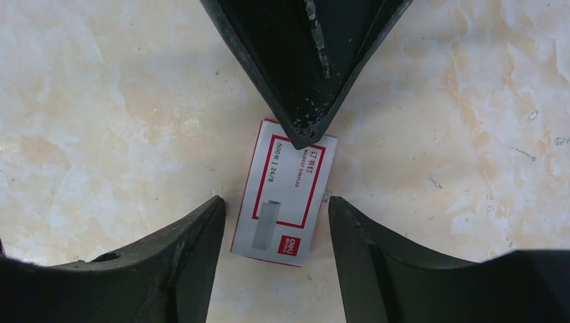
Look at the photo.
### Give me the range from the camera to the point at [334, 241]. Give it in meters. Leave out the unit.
0.136

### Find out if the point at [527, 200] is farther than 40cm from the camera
no

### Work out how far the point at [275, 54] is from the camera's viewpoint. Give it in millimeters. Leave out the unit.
83

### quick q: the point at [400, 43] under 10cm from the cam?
no

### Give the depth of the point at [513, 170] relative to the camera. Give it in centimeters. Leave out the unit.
16.9

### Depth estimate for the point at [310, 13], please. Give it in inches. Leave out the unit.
3.0

